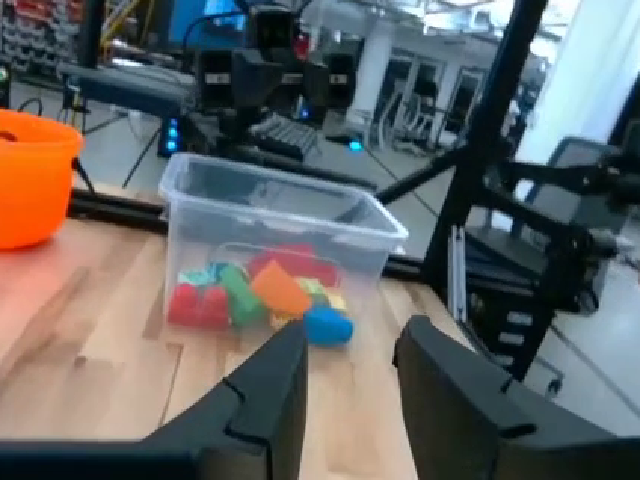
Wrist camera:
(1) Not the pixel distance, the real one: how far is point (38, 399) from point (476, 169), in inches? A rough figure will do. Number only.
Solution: 25
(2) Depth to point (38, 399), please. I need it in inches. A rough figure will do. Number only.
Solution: 14
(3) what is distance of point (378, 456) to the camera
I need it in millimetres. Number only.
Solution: 406
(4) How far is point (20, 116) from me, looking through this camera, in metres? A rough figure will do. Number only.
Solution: 0.63
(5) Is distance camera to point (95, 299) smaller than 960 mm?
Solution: yes
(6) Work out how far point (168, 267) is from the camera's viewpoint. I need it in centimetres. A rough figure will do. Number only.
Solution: 48
